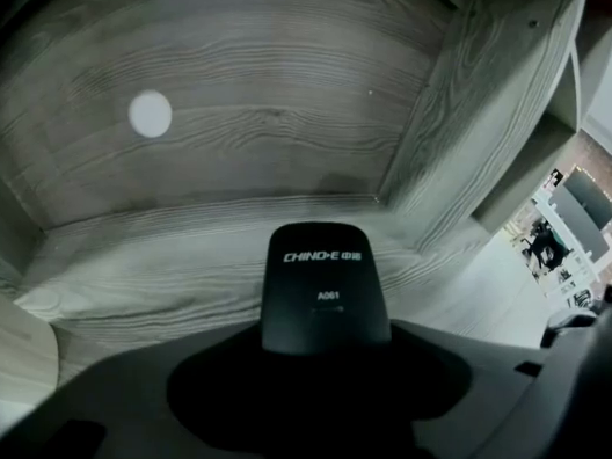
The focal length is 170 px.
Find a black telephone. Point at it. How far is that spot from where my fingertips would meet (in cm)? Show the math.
Where the fingertips would meet: pixel (338, 316), depth: about 11.0 cm
Black telephone: pixel (323, 286), depth: about 8.6 cm
Forward = object depth - fingertip depth = 8.6 - 11.0 = -2.4 cm
Right of the fingertips: about -0.9 cm
Down from the fingertips: about -2.8 cm
Straight-line distance = sqrt(forward^2 + right^2 + down^2) = sqrt((-2.4)^2 + (-0.9)^2 + (-2.8)^2) = 3.8 cm
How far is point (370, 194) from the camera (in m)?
0.27
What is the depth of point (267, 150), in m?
0.18
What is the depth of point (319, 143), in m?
0.19
